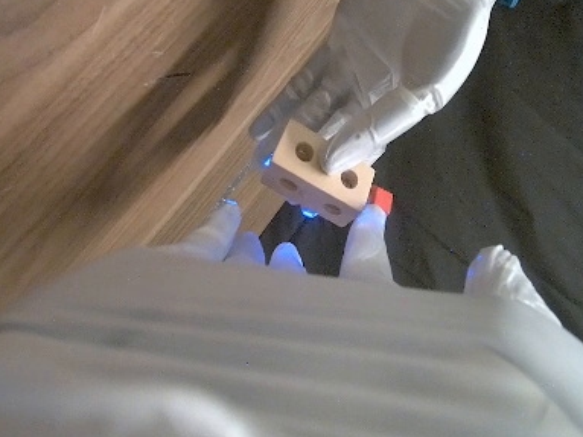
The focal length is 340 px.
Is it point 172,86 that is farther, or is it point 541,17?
point 541,17

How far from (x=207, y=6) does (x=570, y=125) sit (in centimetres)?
88.1

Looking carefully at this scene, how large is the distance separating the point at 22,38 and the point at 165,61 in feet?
0.267

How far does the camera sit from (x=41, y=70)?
0.170 metres

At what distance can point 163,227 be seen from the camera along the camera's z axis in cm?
34.5

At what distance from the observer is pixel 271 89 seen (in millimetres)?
366

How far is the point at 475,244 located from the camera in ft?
2.221

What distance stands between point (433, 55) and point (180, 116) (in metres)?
0.186

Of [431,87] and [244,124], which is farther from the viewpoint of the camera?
[244,124]

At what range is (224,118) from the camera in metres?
0.322

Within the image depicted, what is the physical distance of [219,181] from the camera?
391 millimetres

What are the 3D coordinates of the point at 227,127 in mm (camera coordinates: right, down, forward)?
(-60, -82, 338)

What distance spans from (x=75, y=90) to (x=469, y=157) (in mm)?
744

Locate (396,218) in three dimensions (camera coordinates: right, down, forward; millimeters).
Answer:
(225, 0, 693)

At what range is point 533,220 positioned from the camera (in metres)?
0.686

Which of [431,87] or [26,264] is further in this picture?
[26,264]

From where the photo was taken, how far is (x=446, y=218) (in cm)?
69.1

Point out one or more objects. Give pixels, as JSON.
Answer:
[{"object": "screw", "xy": [382, 201]}]
